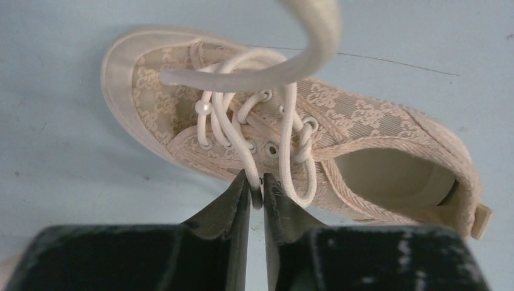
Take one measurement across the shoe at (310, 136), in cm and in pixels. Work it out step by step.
Real size ≈ 21.9 cm
Endpoints: (102, 68), (481, 192)
Apparent size = √((481 - 102)² + (192 - 68)²) = 399 px
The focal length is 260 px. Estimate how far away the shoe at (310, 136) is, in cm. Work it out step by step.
Depth = focal length · real size / apparent size = 260 · 21.9 / 399 = 14.3 cm
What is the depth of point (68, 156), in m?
0.239
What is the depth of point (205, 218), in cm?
8.2
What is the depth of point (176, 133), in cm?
17.3
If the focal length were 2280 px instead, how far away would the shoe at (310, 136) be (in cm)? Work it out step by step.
Depth = focal length · real size / apparent size = 2280 · 21.9 / 399 = 125.1 cm
